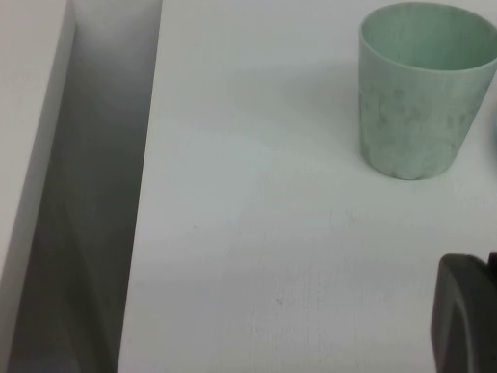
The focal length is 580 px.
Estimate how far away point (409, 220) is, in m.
0.344
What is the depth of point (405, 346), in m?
0.279
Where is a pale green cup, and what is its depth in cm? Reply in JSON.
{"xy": [427, 87], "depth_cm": 30.9}
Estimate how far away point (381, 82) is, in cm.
32.4
